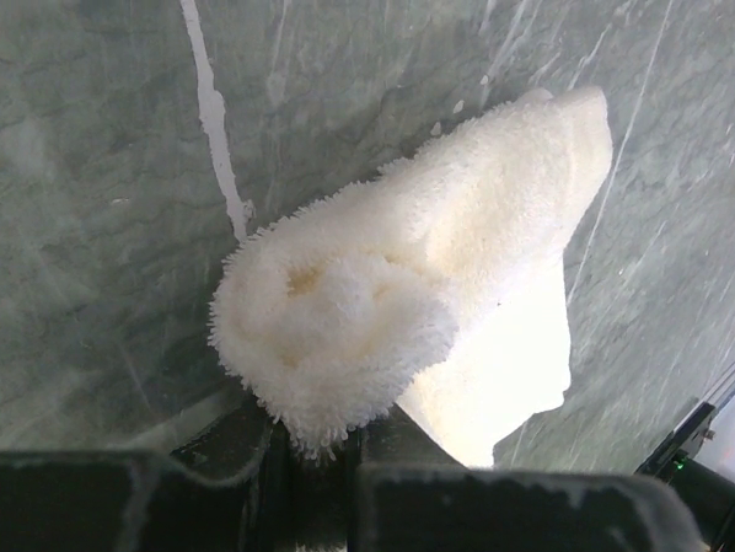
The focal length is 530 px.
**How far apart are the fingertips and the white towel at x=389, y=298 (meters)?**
~0.038 m

